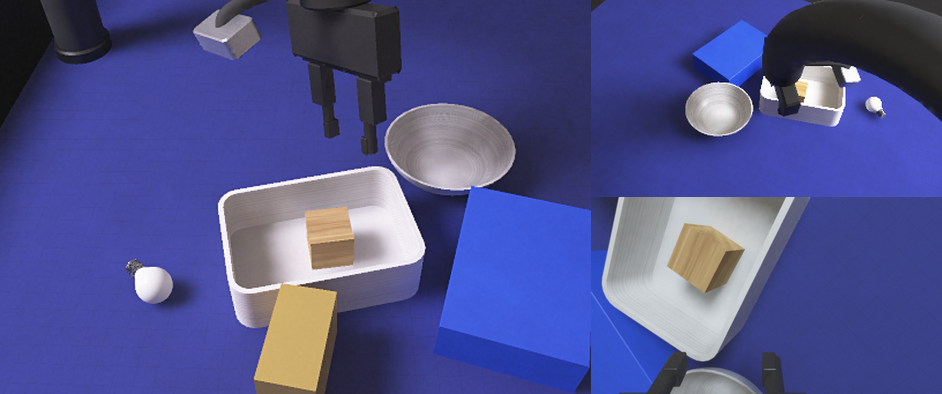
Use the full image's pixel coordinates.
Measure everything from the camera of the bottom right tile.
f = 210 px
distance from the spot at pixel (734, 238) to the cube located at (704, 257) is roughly 49 millimeters
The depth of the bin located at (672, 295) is 268 millimeters.
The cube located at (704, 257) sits 191 millimeters from the camera.
